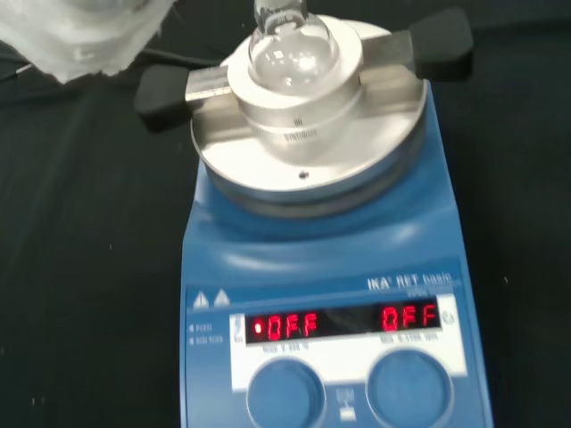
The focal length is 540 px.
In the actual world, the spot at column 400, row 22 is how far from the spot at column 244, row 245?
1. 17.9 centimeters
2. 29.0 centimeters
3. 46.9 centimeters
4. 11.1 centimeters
2
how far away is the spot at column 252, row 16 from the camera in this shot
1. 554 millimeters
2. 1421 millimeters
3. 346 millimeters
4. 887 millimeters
1
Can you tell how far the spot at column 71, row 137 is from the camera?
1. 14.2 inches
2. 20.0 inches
2
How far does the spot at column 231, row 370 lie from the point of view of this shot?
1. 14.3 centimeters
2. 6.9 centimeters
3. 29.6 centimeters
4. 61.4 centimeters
3
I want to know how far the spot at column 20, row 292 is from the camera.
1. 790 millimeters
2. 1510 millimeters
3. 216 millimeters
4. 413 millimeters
4
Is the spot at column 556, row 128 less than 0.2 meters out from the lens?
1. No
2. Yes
1
